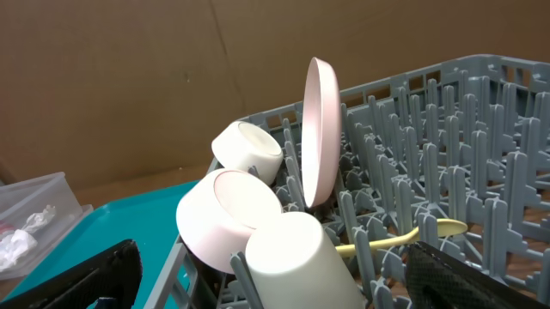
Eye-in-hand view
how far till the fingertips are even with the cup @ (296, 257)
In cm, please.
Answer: Close to 5.9 cm.
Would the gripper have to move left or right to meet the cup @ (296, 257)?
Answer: From what I can see, right.
